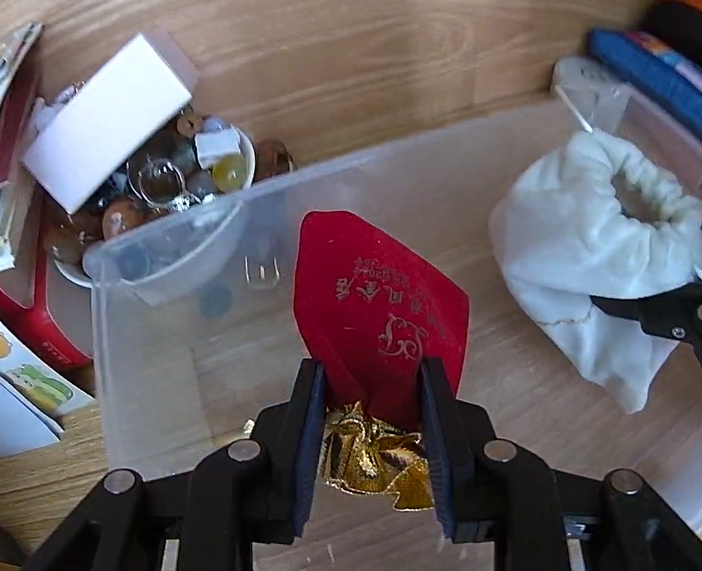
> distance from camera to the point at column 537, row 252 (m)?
0.115 m
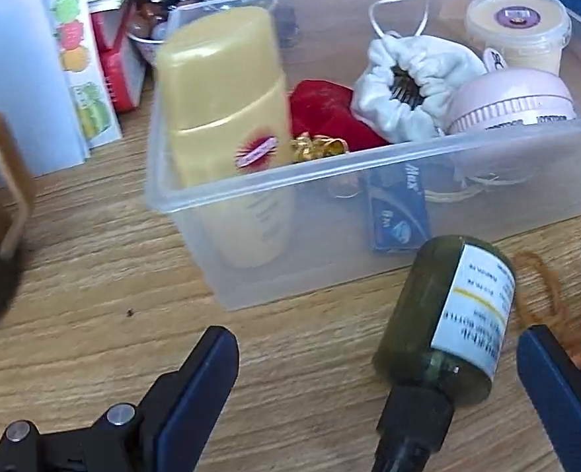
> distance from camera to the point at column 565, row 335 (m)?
0.143 m
